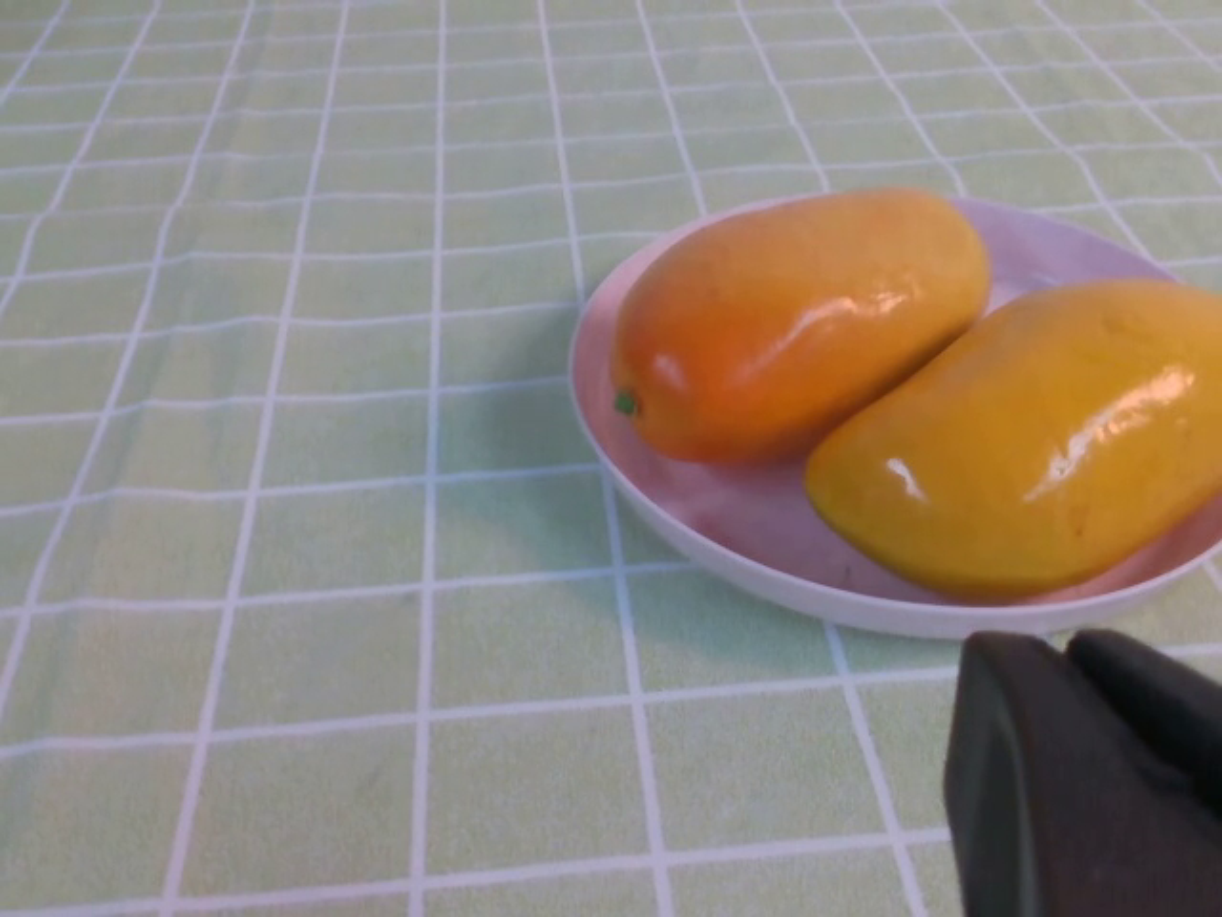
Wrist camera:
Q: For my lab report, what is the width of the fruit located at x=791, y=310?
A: Just about 6.2 cm.
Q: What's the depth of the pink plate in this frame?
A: Close to 29.7 cm.
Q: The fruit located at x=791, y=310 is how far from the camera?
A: That's 27.7 cm.
